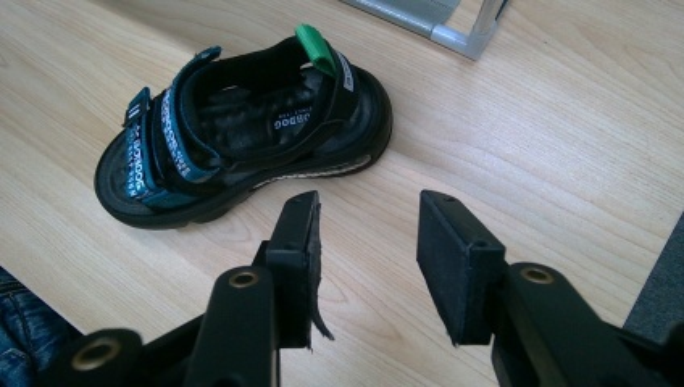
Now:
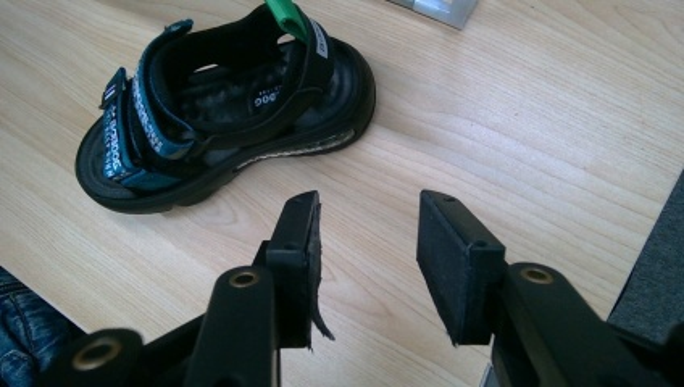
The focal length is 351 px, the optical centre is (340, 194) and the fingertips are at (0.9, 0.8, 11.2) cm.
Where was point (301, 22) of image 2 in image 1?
[332, 60]
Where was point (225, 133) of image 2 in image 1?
[249, 159]
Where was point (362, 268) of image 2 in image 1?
[374, 291]
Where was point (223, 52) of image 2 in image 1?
[247, 76]
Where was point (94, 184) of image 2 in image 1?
[112, 200]
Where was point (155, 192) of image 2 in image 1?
[173, 210]
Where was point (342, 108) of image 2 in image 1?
[361, 136]
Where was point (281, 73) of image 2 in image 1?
[302, 97]
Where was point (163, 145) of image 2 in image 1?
[190, 171]
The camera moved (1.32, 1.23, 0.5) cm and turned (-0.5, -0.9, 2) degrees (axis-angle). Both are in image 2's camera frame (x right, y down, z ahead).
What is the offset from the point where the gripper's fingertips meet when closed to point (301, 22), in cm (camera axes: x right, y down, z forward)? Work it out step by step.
Same point in image 1: (332, 60)
Lens distortion: small
With the camera's turn undone = (332, 60) rotated by (0.5, 0.9, -2) degrees = (333, 57)
Disparity in y = 57 - 22 = 35 px
Pixels from centre = 57 - 194 = -137 px
Depth = (focal length · move down - pixels from centre · move ahead) / disparity = (351 · 1.23 - (-137) · 0.5) / 35 = (431.73 - (-68.5)) / 35 = 500.23 / 35 = 14.3 cm
Right of the camera = (x - centre x) · depth / focal length = (301 - 340) · 14.3 / 351 = -1.6 cm
Down from the camera = (y - centre y) · depth / focal length = (22 - 194) · 14.3 / 351 = -7.0 cm
From the fingertips = (right, down, depth) - fingertips = (-1.6, -7.0, 14.3) - (0.9, 0.8, 11.2) = (-2.5, -7.8, 3.1) cm
Between the fingers? no
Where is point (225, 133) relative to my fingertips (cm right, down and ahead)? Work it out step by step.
Same point in image 1: (249, 159)
Lens distortion: small
With the camera's turn undone = (249, 159) rotated by (0.5, 0.9, -2) degrees = (254, 159)
Disparity in x = 254 - 225 = 29 px
Pixels from centre = 254 - 340 = -86 px
Depth = (focal length · move right - pixels from centre · move ahead) / disparity = (351 · 1.32 - (-86) · 0.5) / 29 = (463.32 - (-43)) / 29 = 506.32 / 29 = 17.5 cm
Right of the camera = (x - centre x) · depth / focal length = (225 - 340) · 17.5 / 351 = -5.7 cm
Down from the camera = (y - centre y) · depth / focal length = (133 - 194) · 17.5 / 351 = -3.0 cm
From the fingertips = (right, down, depth) - fingertips = (-5.7, -3.0, 17.5) - (0.9, 0.8, 11.2) = (-6.6, -3.8, 6.3) cm
Between the fingers? no
